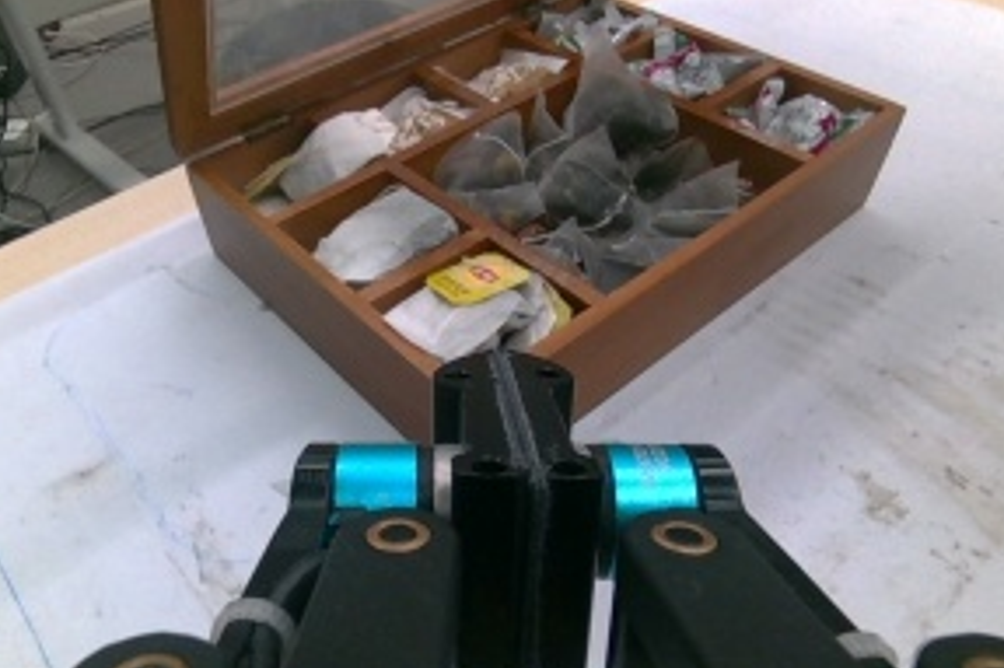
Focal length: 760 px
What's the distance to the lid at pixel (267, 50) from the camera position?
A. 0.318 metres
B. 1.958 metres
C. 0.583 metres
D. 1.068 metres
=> A
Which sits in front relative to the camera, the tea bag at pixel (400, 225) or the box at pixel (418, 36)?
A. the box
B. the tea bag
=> B
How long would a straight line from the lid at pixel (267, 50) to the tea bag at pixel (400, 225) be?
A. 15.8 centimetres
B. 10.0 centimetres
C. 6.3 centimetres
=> B
